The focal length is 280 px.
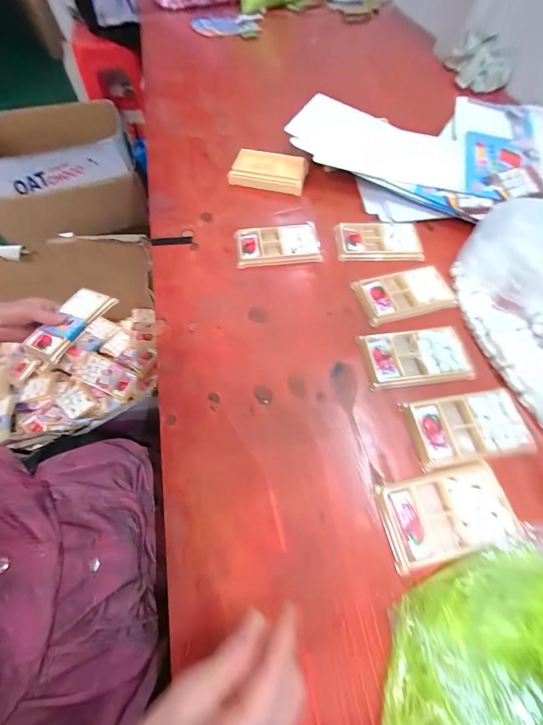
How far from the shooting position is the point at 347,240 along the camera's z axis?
46.9 centimetres

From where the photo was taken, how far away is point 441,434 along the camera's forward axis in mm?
326

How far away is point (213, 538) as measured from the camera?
28.4cm

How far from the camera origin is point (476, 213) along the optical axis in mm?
486

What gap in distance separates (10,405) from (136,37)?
4.872 ft

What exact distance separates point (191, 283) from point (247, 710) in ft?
1.450

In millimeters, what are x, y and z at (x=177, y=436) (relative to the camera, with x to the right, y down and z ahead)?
(-111, 87, 332)

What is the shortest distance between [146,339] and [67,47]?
6.808 ft

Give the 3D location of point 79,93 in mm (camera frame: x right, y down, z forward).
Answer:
(-1103, -1541, 1613)

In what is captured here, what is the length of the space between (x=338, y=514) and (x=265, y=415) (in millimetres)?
131

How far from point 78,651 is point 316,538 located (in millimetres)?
233

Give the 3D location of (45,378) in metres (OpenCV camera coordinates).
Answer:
(-0.540, 0.038, 0.673)

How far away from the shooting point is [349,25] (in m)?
1.028

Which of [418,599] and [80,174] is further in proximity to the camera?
[80,174]

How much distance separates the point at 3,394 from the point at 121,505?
520 millimetres

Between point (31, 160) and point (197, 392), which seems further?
point (31, 160)

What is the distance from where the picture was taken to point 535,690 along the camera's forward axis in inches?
8.22

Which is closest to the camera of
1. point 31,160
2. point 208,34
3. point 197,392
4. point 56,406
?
point 197,392

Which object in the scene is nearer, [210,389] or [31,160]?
[210,389]

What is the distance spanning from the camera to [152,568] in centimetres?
33.8

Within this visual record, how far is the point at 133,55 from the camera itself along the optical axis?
1197 millimetres

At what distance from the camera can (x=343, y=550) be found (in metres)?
0.278

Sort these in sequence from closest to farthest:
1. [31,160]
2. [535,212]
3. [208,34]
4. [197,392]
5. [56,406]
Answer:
[197,392] < [535,212] < [56,406] < [208,34] < [31,160]
